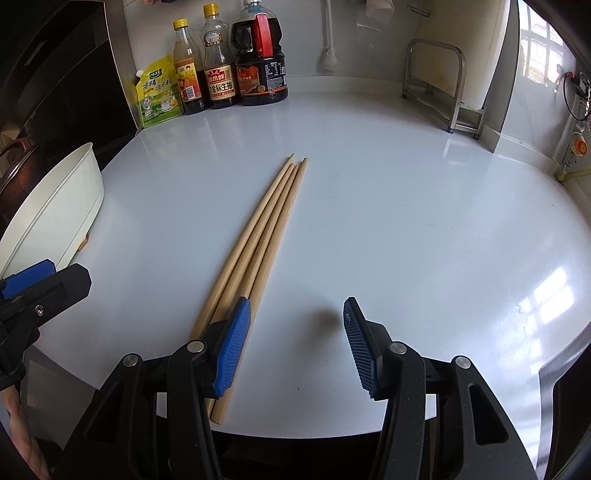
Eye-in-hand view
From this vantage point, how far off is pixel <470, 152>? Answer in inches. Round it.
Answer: I'd say 10 inches.
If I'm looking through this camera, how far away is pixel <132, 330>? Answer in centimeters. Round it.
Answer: 13 centimeters or so.
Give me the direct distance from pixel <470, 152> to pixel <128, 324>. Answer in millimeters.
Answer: Around 470 millimeters.
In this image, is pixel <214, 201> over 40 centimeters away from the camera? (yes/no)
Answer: No.
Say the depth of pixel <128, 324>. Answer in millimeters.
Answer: Close to 129 millimeters.
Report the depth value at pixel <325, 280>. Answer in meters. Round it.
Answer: About 0.15 meters from the camera.
